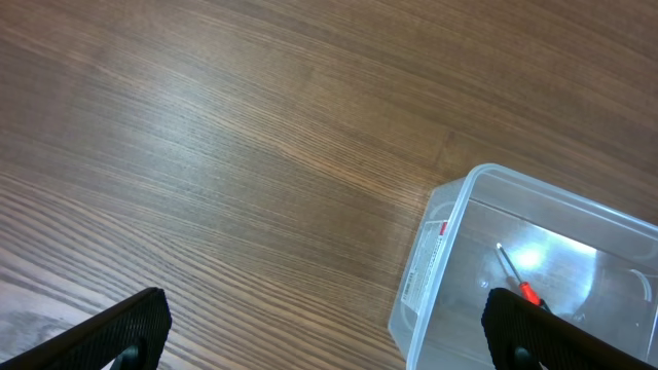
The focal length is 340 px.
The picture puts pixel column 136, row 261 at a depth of 12.7 inches.
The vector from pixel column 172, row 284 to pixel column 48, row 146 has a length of 7.1 inches.
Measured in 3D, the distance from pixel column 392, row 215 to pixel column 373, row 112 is 4.4 inches.
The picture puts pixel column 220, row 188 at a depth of 13.2 inches.
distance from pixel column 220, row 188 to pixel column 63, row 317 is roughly 7.4 inches
